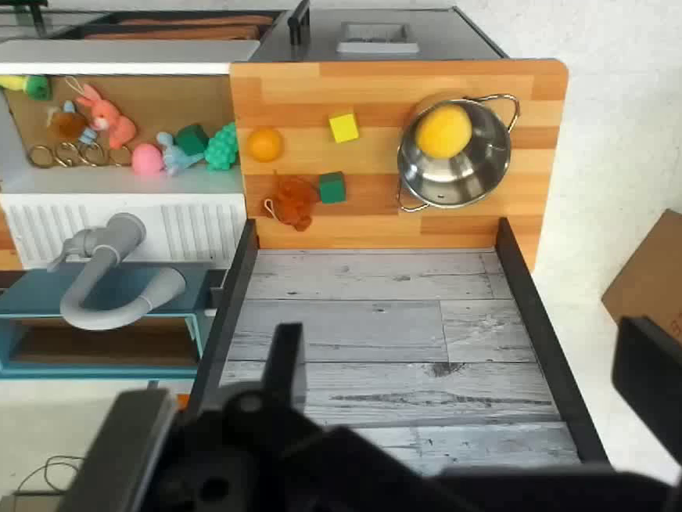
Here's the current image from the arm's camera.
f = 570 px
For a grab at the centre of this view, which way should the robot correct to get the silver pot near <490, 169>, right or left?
Right.

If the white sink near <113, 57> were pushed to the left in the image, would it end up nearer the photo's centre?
No.

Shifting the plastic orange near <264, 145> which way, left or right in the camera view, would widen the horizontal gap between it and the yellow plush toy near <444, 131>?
Left.

